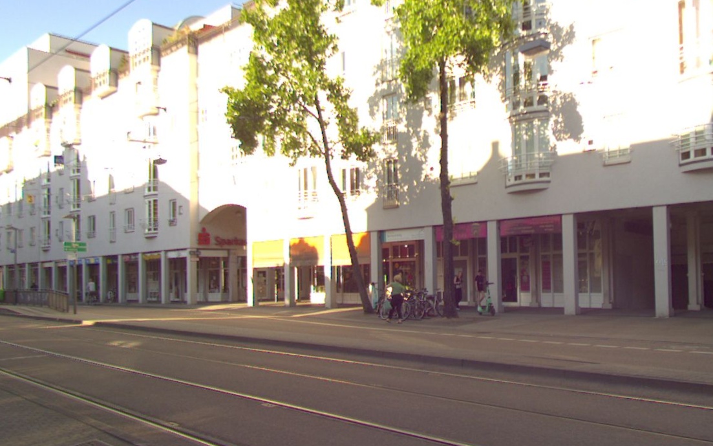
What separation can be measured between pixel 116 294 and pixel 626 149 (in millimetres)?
48279

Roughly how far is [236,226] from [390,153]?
18181 millimetres

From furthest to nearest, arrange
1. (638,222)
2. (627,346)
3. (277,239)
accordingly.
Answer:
(277,239)
(638,222)
(627,346)

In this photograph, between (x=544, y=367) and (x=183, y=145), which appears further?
(x=183, y=145)

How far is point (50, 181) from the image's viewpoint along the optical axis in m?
59.9

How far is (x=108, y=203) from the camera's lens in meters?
50.6

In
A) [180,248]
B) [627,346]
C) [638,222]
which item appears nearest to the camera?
[627,346]

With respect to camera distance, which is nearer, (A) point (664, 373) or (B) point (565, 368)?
(A) point (664, 373)

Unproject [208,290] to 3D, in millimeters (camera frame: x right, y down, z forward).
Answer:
(-10056, 4589, 45947)

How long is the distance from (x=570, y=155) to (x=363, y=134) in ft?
27.4

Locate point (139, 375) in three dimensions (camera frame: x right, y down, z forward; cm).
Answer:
(-374, 261, 1172)

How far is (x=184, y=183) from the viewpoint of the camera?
1665 inches

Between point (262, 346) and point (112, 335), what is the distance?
9289mm

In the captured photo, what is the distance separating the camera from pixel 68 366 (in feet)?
45.9

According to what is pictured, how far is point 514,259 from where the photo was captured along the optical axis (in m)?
27.0

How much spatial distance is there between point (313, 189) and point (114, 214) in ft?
69.4

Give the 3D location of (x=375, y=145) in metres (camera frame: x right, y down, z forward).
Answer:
(0.83, -2.99, 26.05)

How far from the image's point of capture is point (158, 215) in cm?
4473

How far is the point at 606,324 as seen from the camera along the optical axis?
19.5m

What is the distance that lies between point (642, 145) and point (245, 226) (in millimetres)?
29117

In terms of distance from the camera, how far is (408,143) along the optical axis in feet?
91.4

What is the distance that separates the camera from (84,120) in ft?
179
